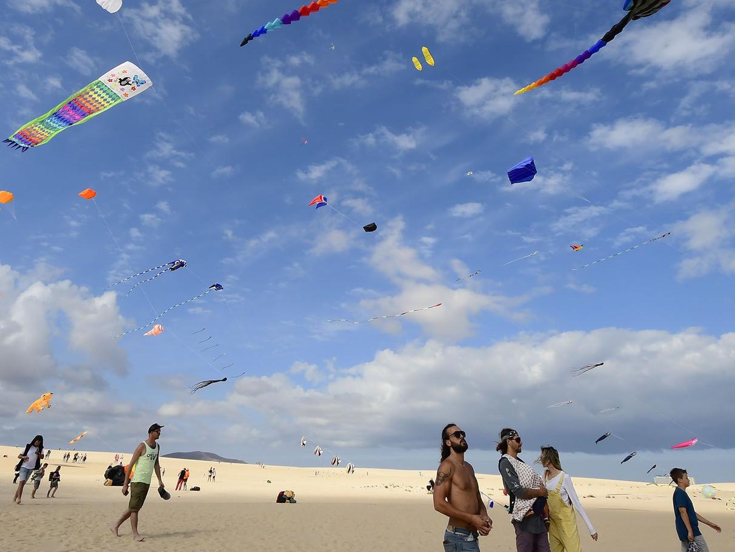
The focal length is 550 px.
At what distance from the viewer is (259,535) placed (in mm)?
14639

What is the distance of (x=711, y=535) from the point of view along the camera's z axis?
16.8 meters

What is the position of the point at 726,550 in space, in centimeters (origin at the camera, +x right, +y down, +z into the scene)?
(897, 677, 1340)

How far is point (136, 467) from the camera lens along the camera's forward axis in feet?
39.5

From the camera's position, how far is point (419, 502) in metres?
32.4

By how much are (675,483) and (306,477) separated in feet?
198

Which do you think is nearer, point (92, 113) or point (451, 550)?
point (451, 550)

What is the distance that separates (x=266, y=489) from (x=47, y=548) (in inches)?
1330

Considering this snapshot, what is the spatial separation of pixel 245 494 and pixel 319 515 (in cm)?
1661

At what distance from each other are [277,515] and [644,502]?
29357mm

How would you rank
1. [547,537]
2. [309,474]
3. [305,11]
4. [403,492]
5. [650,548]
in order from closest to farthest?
[547,537] < [305,11] < [650,548] < [403,492] < [309,474]

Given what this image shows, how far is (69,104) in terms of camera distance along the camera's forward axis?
48.1 ft

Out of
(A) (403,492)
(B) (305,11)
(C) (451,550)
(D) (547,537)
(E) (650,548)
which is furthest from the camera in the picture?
(A) (403,492)

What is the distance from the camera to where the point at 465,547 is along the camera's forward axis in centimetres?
506

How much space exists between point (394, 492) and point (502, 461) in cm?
3995

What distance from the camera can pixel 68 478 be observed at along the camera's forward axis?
40973mm

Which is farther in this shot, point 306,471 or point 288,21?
point 306,471

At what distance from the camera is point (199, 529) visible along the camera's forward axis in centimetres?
1496

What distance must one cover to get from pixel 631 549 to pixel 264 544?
8.97m

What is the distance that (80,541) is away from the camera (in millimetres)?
12056

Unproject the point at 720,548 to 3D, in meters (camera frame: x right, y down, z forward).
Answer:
(9.02, 6.88, 13.73)

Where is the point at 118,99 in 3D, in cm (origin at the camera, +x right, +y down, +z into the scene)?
(-643, -467, 1472)
